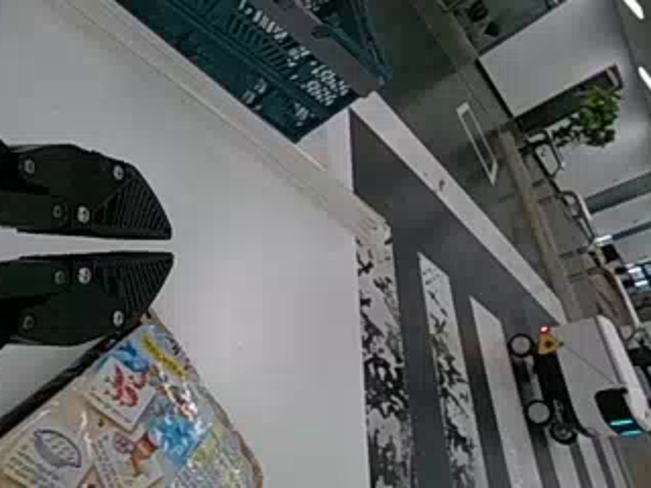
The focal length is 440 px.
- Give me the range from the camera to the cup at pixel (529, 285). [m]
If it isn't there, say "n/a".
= n/a
